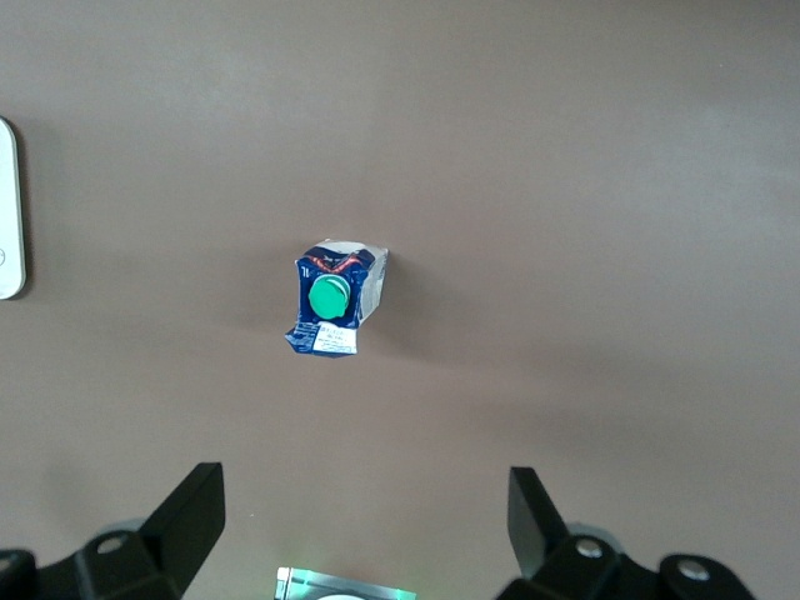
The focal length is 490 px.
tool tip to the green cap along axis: 224 mm
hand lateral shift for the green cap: 45 mm left
